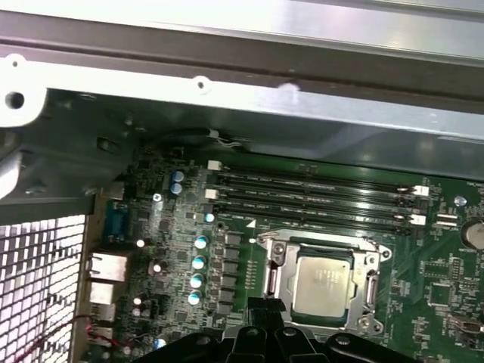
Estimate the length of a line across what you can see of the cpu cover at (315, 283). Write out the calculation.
Real size ≈ 8.4 cm
Endpoints: (263, 277), (376, 290)
Size in the image = √((376 - 263)² + (290 - 277)²) = 114 px
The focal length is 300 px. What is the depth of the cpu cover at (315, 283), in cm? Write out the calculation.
Depth = focal length · real size / size in the image = 300 · 8.4 / 114 = 22.1 cm
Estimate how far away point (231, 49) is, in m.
0.08
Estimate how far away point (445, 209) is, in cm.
22.6
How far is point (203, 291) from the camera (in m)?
0.23
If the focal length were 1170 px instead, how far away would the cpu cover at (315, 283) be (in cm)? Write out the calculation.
Depth = focal length · real size / size in the image = 1170 · 8.4 / 114 = 86.2 cm
